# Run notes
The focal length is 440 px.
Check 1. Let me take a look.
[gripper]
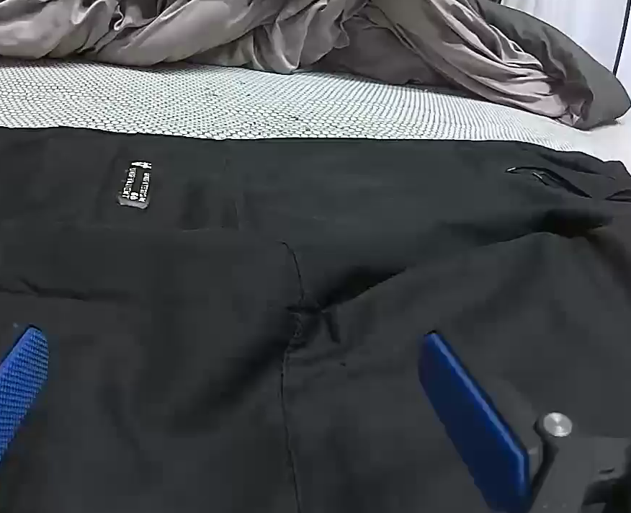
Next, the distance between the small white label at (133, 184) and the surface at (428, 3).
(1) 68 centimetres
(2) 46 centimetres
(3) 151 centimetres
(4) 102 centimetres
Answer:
1
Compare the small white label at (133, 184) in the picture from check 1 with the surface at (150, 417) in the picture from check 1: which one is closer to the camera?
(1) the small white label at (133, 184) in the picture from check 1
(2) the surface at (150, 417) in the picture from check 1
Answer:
2
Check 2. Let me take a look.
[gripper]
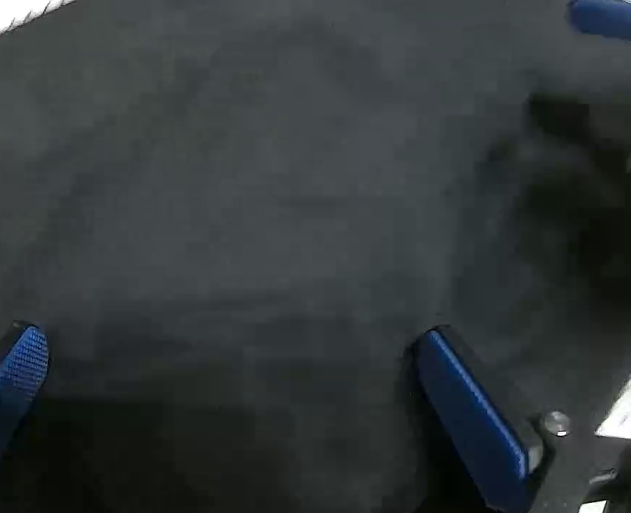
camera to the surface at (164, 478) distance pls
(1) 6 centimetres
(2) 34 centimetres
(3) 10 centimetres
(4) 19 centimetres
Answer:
3
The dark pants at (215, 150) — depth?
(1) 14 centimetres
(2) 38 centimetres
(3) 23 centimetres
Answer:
1
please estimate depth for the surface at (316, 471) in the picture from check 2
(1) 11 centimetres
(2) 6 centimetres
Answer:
1
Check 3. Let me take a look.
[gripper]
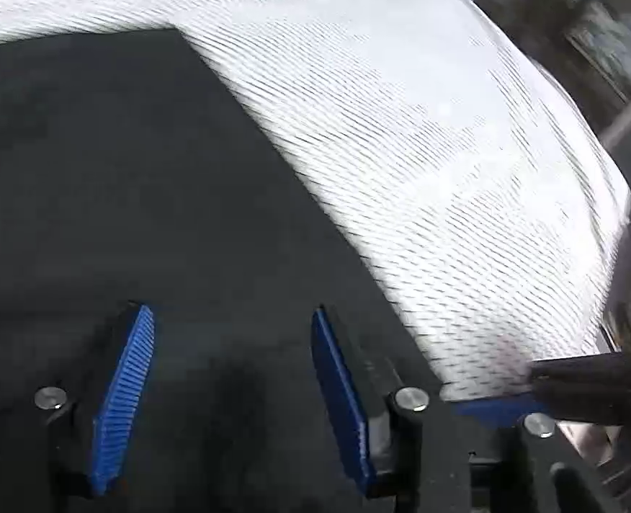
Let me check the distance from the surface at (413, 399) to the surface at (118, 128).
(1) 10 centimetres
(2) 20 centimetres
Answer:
2
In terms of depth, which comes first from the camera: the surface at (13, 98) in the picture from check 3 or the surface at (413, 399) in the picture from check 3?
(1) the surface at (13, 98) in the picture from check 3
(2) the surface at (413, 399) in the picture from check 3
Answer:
2
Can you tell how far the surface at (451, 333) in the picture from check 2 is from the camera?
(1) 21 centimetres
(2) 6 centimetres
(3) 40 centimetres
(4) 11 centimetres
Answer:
4
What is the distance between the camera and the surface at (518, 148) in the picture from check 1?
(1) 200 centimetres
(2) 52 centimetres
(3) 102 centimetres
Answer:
2
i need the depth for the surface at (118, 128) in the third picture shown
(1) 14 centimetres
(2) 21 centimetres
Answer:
2
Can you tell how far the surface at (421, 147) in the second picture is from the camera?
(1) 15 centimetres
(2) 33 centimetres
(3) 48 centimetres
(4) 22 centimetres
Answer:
1
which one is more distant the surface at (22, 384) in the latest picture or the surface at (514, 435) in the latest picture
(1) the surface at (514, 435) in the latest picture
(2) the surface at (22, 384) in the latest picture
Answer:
2
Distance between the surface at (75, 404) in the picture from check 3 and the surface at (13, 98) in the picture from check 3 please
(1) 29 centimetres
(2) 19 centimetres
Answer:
2
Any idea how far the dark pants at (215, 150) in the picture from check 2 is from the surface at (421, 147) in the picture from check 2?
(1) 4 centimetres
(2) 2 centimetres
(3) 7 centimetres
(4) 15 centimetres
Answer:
3
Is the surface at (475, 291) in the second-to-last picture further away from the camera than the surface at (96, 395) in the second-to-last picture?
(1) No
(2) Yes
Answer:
2
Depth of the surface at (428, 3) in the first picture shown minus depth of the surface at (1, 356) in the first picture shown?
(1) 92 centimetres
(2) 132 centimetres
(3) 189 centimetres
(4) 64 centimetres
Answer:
4
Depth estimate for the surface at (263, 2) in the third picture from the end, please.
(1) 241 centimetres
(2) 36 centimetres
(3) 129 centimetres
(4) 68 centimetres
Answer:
4
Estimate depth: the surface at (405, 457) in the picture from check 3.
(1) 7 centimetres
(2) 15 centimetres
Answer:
1
